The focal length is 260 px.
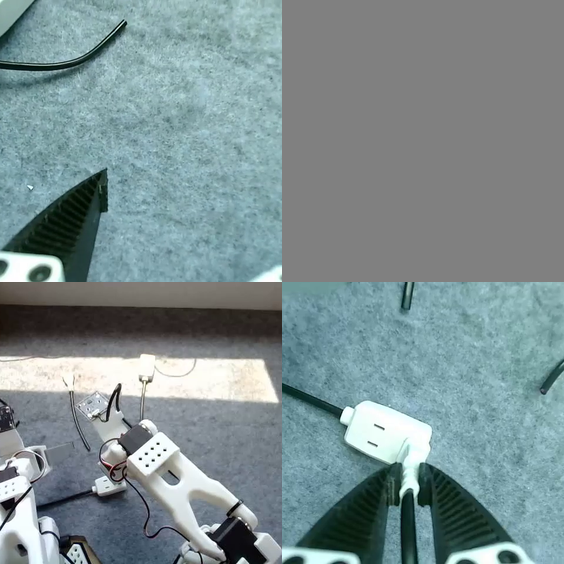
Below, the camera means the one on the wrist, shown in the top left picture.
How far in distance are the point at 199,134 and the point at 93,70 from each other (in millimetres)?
66

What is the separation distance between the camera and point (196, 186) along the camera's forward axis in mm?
138

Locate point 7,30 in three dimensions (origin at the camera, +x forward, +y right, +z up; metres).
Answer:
(0.144, -0.074, 0.062)

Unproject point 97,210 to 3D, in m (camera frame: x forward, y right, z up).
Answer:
(0.114, -0.019, -0.030)

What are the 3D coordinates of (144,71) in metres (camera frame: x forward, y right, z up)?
(0.142, 0.002, 0.037)

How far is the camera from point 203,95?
0.14 m

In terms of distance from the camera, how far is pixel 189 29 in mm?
145

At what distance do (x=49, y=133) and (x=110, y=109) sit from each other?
0.04 metres

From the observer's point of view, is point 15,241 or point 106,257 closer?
point 15,241

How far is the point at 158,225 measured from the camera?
0.445ft

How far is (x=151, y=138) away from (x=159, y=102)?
0.02 m

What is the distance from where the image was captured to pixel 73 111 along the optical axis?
0.459 ft

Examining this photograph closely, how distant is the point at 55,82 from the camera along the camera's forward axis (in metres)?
0.14

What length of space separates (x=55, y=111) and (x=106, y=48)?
44mm

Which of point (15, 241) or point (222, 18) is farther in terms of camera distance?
point (222, 18)

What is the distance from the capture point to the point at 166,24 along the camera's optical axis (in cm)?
14.5

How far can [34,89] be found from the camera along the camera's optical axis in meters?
0.14

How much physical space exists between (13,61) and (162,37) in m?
0.08

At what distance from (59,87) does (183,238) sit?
10.2cm

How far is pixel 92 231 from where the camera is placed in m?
0.11

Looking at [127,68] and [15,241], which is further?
[127,68]
